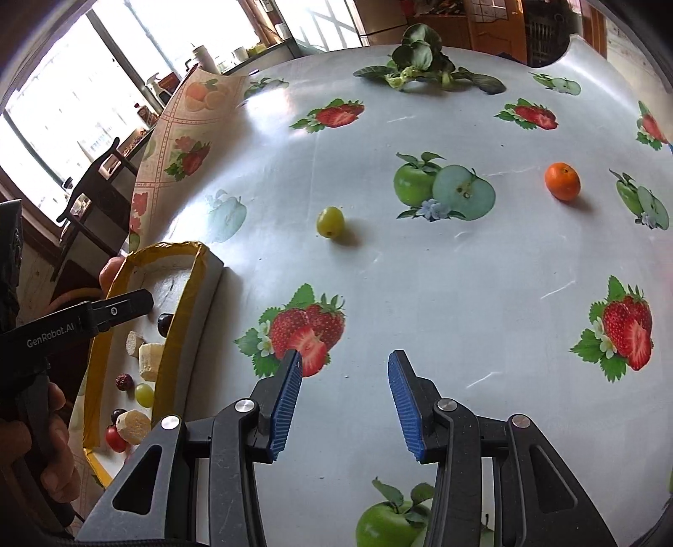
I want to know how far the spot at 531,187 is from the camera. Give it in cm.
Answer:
It's 17.5cm away.
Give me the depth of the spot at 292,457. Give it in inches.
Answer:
Roughly 5.7in from the viewpoint.
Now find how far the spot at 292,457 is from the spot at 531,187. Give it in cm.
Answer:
I get 28.9cm.
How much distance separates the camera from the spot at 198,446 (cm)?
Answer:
The spot at 198,446 sits about 6.2cm away.
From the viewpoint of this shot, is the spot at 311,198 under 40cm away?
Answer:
Yes
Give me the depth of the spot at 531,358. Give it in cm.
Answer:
Around 12.5cm.
